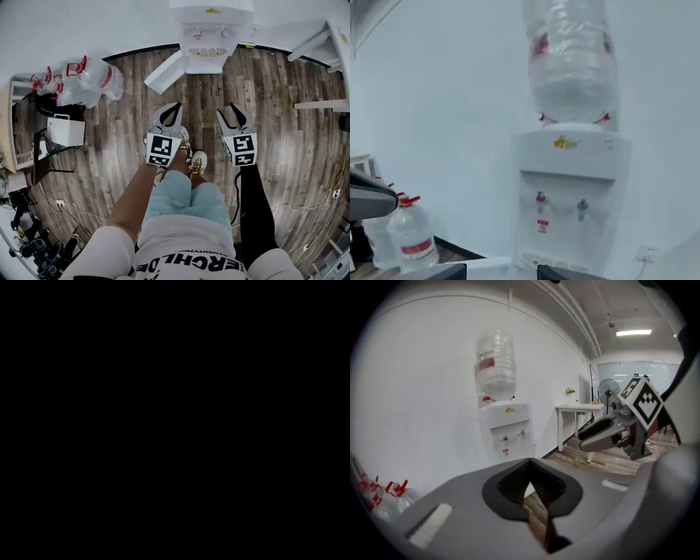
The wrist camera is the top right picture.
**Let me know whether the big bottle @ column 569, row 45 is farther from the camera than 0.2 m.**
yes

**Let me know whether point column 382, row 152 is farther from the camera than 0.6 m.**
yes

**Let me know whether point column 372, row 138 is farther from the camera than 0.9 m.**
yes

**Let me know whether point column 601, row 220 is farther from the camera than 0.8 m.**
no

